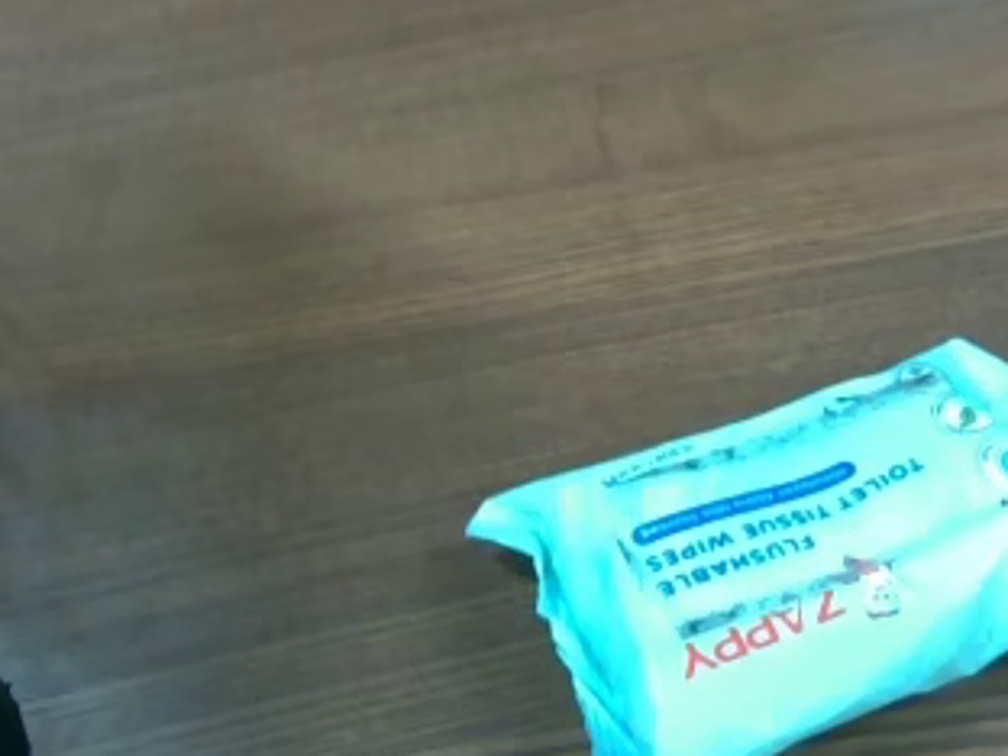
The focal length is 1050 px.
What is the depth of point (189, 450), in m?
0.28
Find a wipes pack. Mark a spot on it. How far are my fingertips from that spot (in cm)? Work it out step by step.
Where the fingertips would meet: pixel (556, 719), depth ≈ 9.5 cm
Wipes pack: pixel (806, 560), depth ≈ 20.5 cm
Forward = object depth - fingertip depth = 20.5 - 9.5 = 11.0 cm
Right of the fingertips ≈ 4.8 cm
Down from the fingertips ≈ 0.8 cm
Straight-line distance = √(forward² + right² + down²) = √(11.0² + 4.8² + 0.8²) = 12.0 cm
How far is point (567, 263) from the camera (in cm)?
31.2
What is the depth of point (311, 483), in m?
0.27
